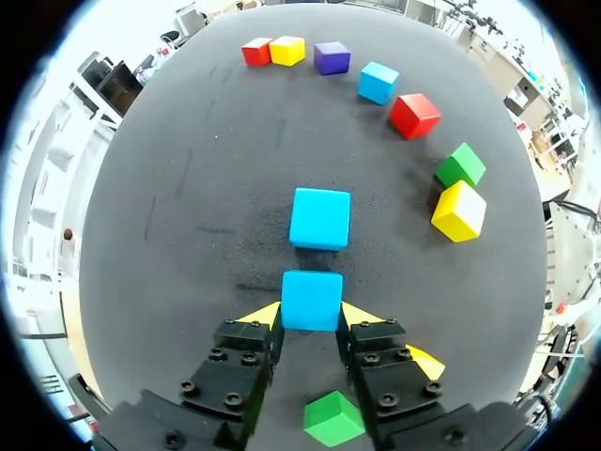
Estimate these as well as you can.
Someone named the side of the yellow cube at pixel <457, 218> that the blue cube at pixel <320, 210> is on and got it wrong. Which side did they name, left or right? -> right
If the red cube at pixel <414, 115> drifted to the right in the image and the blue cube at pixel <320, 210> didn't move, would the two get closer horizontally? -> no
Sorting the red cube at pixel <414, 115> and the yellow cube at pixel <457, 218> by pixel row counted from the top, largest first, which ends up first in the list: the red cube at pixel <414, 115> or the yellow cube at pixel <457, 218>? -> the yellow cube
